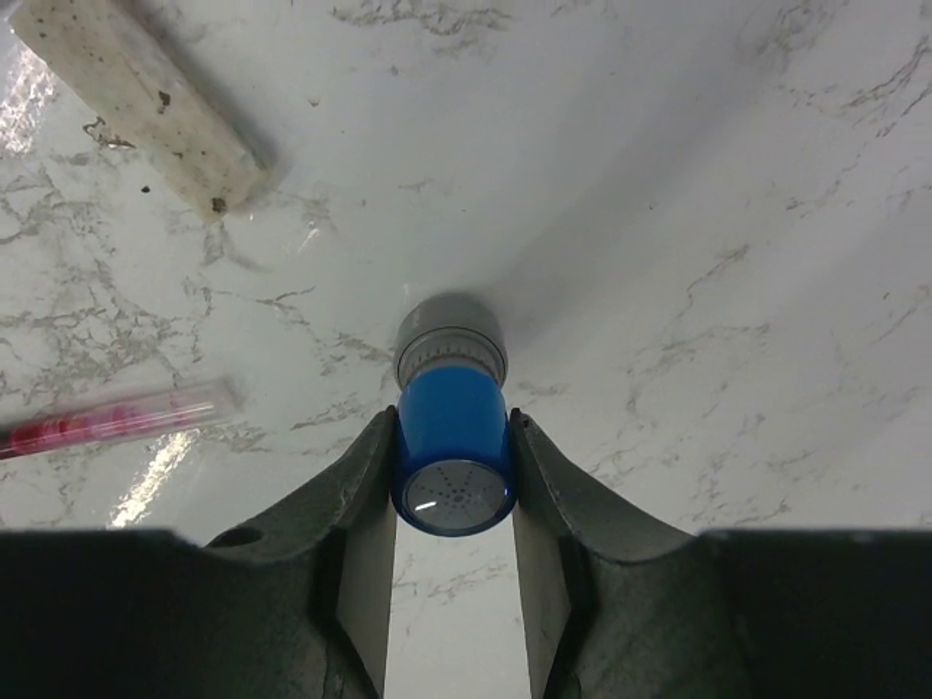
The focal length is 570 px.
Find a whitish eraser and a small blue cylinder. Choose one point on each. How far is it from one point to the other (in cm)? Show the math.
Whitish eraser: pixel (92, 42), depth ≈ 11.8 cm
Small blue cylinder: pixel (455, 479), depth ≈ 11.9 cm
Difference in the image plane ≈ 11.9 cm
Depth difference = 11.9 - 11.8 = 0.1 cm
Total distance = √(difference in the image plane² + depth difference²) = √(11.9² + 0.1²) = 11.9 cm
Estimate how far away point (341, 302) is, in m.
0.167
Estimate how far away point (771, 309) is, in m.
0.183
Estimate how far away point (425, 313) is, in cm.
17.0
